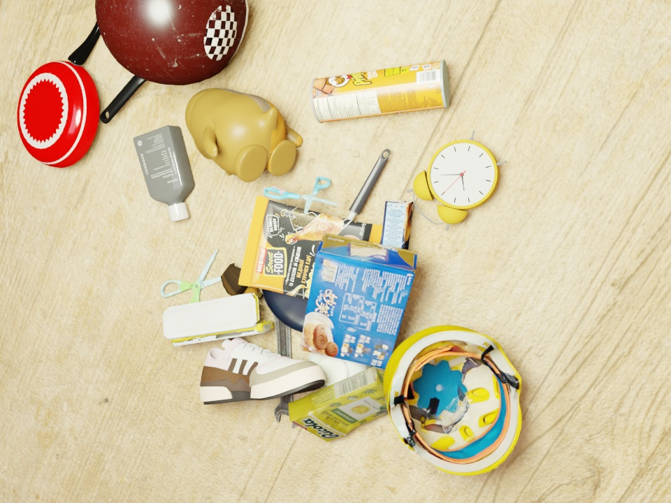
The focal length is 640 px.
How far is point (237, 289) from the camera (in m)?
1.157
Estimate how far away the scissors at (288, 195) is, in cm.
109.0
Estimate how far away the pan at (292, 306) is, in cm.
111.4
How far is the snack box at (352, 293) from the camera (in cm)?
104.7
